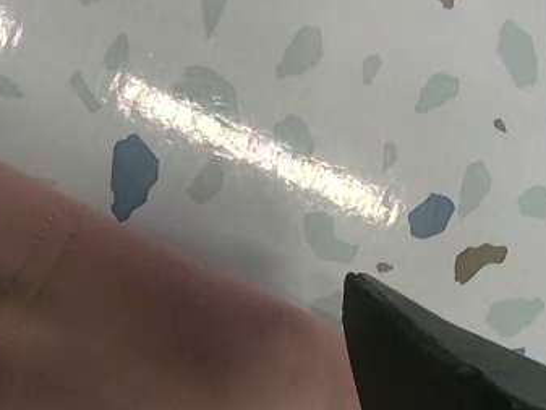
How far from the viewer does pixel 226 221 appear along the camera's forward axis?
169mm

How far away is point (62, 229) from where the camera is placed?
0.152m

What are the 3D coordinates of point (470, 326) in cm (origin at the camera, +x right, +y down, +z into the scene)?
(5.9, 3.7, 20.1)

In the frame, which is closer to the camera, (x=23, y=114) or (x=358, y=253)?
(x=23, y=114)

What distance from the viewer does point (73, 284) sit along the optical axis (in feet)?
0.507

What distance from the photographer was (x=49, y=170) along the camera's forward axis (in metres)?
0.151

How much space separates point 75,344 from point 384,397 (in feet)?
0.259

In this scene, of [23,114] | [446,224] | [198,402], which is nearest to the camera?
[23,114]

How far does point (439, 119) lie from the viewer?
0.189 meters

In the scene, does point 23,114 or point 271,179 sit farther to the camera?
point 271,179

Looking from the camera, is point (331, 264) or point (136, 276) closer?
point (136, 276)

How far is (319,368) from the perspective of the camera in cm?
18.3

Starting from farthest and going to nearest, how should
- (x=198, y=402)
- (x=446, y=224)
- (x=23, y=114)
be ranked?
(x=446, y=224)
(x=198, y=402)
(x=23, y=114)

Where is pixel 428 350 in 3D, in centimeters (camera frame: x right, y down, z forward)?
(2.4, 2.2, 10.1)

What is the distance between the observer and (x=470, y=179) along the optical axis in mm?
195

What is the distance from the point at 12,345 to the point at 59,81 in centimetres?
6.7

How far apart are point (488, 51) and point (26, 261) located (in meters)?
0.143

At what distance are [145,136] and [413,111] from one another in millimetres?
78

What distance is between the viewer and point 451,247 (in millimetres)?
196

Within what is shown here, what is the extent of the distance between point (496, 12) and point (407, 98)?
3.9 centimetres

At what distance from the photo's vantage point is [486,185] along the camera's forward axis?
0.198m

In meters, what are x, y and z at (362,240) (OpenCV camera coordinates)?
(0.025, 0.010, 0.185)
